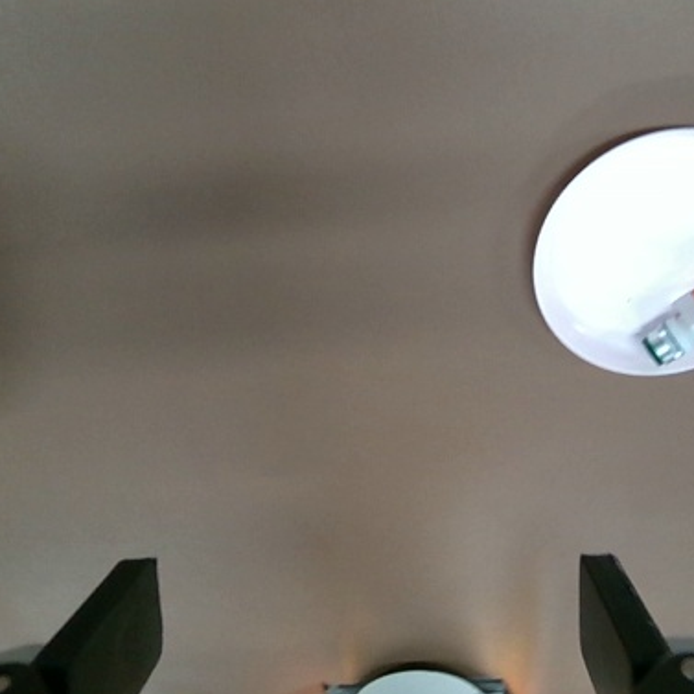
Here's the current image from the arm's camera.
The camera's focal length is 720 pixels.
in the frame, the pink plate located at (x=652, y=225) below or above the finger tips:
Above.
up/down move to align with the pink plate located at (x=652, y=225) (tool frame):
Up: 8.0 cm.
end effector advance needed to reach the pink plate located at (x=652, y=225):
33.7 cm.
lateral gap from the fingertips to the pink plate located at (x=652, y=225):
Right: 17.7 cm.
